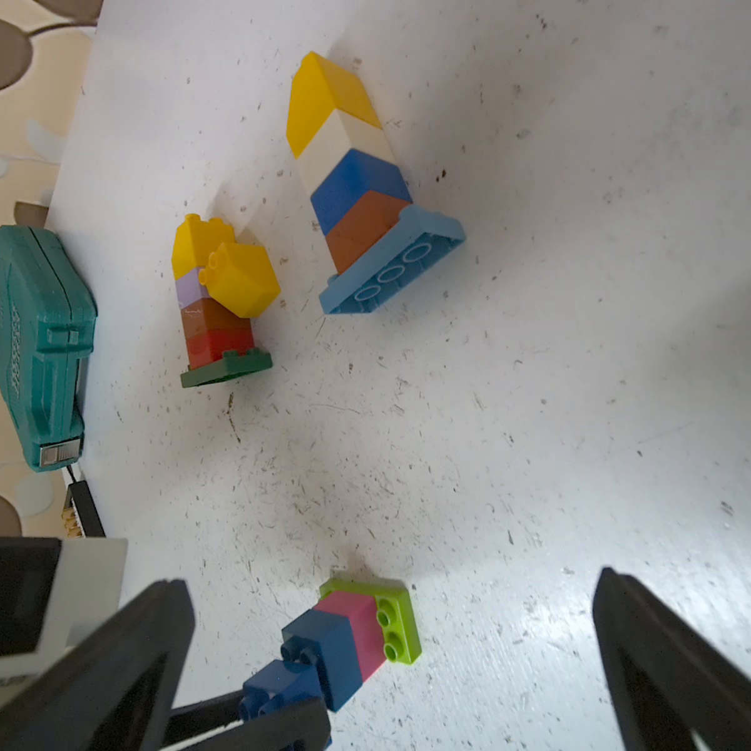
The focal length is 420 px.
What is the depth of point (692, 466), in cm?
13.9
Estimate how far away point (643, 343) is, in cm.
14.4
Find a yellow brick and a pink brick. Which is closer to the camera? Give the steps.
Yellow brick: pixel (326, 89), depth ≈ 18.0 cm
Pink brick: pixel (343, 603), depth ≈ 22.3 cm
Comparison: 18.0 < 22.3
Closer: yellow brick
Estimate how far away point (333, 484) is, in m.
0.250
